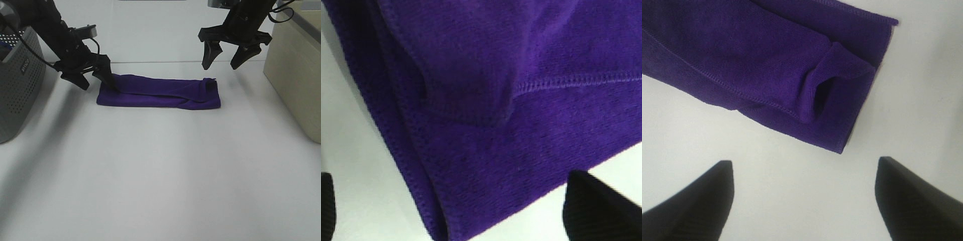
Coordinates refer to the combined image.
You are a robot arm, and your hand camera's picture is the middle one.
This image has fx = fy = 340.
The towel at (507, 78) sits 6 cm from the gripper's fingertips.
